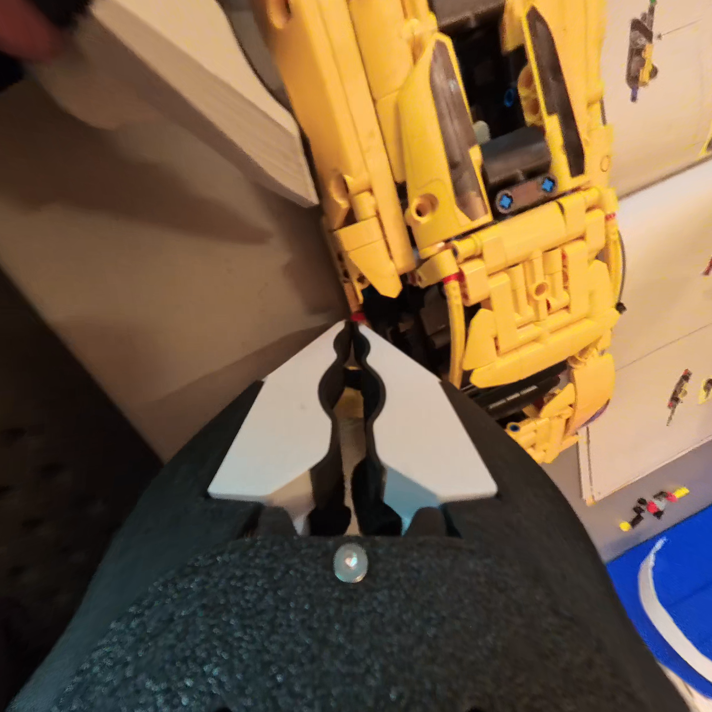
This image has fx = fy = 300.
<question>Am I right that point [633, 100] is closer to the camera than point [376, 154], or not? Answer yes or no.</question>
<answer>No</answer>
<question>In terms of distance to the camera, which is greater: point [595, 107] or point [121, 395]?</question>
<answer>Point [121, 395]</answer>
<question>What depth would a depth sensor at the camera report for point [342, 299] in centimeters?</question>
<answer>~16.3 cm</answer>
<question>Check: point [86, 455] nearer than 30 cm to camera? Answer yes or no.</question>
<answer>Yes</answer>
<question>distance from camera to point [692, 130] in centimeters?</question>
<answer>~15.5 cm</answer>
